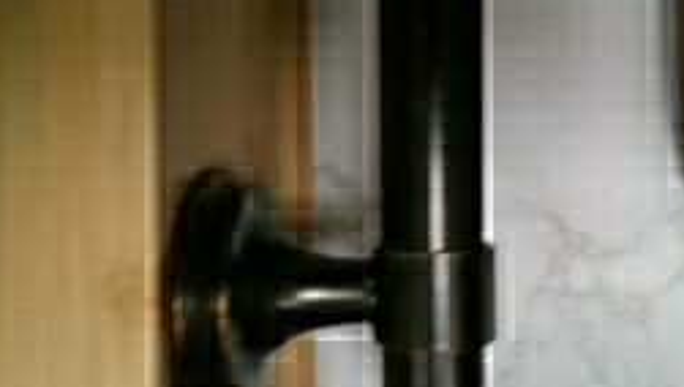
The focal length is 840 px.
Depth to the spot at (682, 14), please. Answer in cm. It's about 23.8cm away.
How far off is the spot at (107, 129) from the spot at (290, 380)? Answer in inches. I get 5.1in.
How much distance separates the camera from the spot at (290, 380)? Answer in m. The spot at (290, 380) sits about 0.243m away.
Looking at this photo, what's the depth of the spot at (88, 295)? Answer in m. I'd estimate 0.135m.
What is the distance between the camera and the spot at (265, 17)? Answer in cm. The spot at (265, 17) sits about 21.4cm away.
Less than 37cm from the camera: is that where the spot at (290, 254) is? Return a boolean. True
